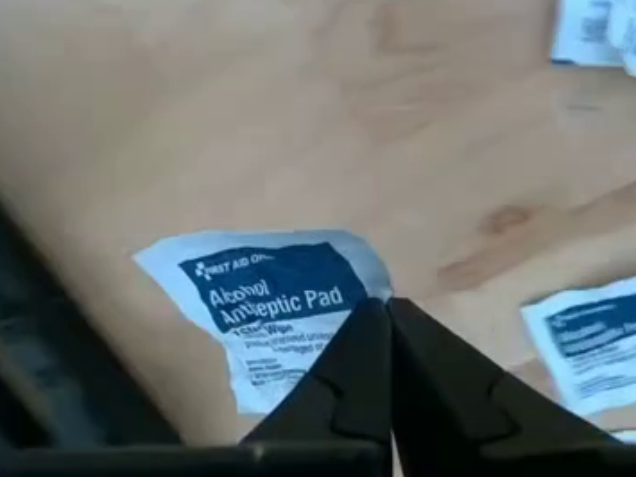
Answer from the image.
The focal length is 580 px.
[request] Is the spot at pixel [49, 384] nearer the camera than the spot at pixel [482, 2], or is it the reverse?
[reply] The spot at pixel [482, 2] is the nearer one.
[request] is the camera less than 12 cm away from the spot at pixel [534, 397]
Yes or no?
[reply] yes
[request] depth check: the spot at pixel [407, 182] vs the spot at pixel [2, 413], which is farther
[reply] I think the spot at pixel [2, 413].
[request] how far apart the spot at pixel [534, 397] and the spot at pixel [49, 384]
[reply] approx 19.9 cm
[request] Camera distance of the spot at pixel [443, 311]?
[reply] I'd say 20.5 cm.
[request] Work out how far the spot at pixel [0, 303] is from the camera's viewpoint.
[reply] It's roughly 21.0 cm from the lens.
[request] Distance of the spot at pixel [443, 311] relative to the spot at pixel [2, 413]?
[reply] Somewhere around 17.4 cm.
